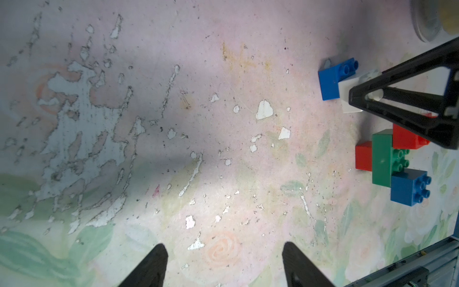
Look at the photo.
Query: Give the up/down error between the gripper's forward axis and the red brick located at (x=407, y=141), measured in the wrist camera view. (Unit: centimeters)
Result: 2.1 up
Query: Relative to the TCP, is the green brick located at (x=382, y=159) off to the right?
Result: Yes.
Query: How much does the wrist need to advance for the fingertips to be even with the green brick located at (x=382, y=159), in centimeters? Leave out the unit.
Result: 11.0
Query: Question for the scene: gripper goes 24cm ahead in its facing direction — is the red brick located at (x=407, y=141) still beyond it?
Result: No.
Query: Give me the side offset to the red brick located at (x=407, y=141), measured from the fingertips. (Unit: centimeters)
Result: 19.8 to the right
